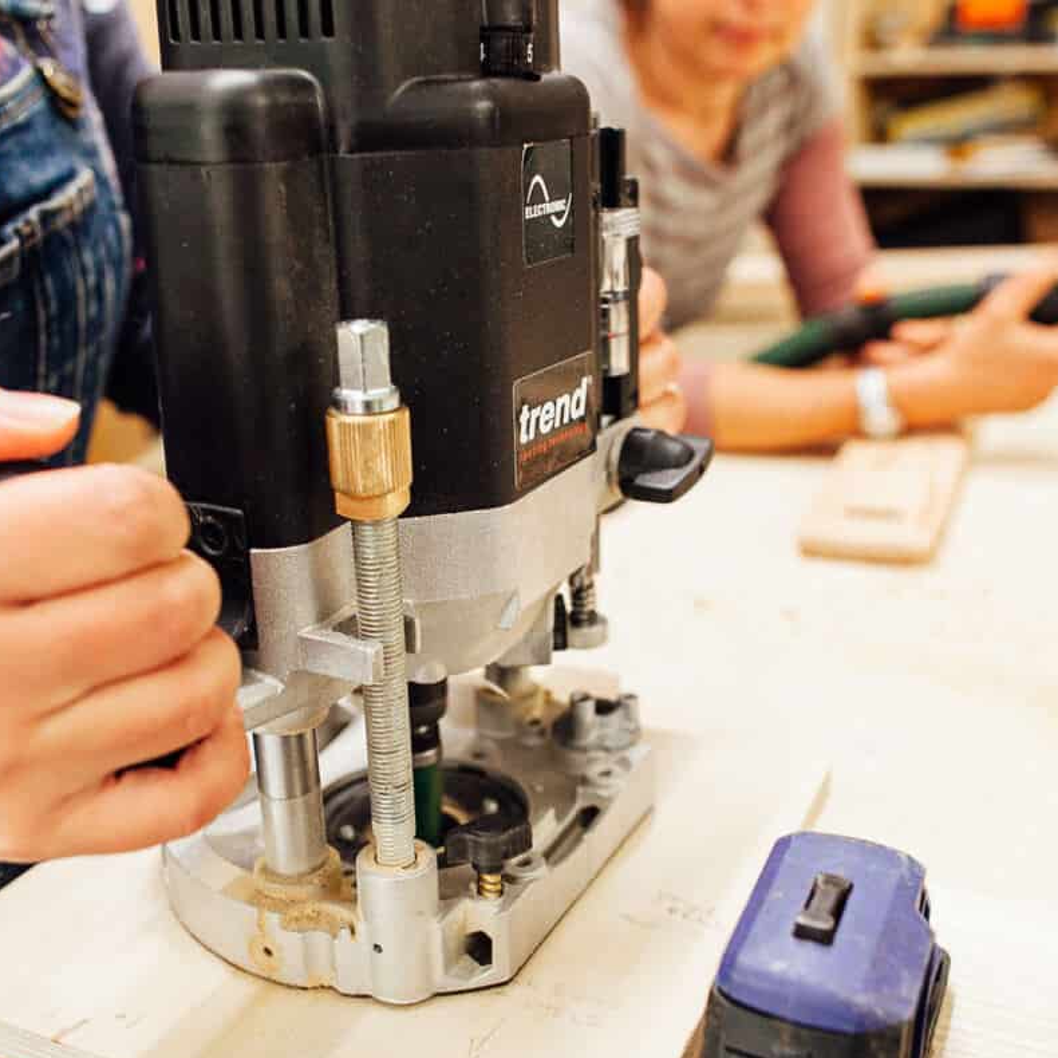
Input: Am I right that the black tool in hand @ (920, 310) is closer to the camera than the wooden shelf @ (1003, 62), or not? Return a boolean.
Output: True
Input: How far is the small wooden block @ (887, 500) from me, looking through this camera (cm)? No need to be exact. Reply in plain English.
Output: The camera is separated from the small wooden block @ (887, 500) by 108 cm.
Input: Check: the point at (356, 573) nearer than 30 cm to camera? Return a boolean.
Output: False
Input: The aluminum router base @ (461, 918) — depth (cm)? No need to be exact. Reply in plain English.
Output: The estimated depth of the aluminum router base @ (461, 918) from the camera is 63 cm.
Input: Depth check: which is nearer the camera, the point at (531, 1010) or the point at (830, 413)? Reply in plain English.
Output: Of the point at (531, 1010) and the point at (830, 413), the shallower in depth is the point at (531, 1010).
